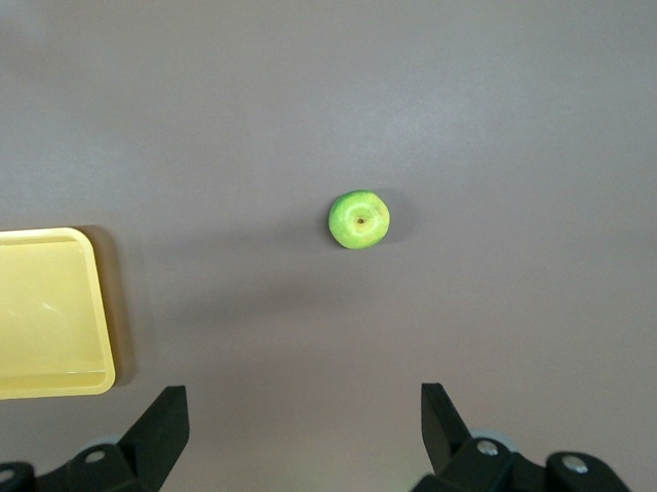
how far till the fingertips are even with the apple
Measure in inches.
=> Approximately 14.3 inches.
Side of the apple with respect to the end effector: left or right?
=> My answer: right.
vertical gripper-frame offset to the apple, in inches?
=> 2.1 inches up in the tool frame.
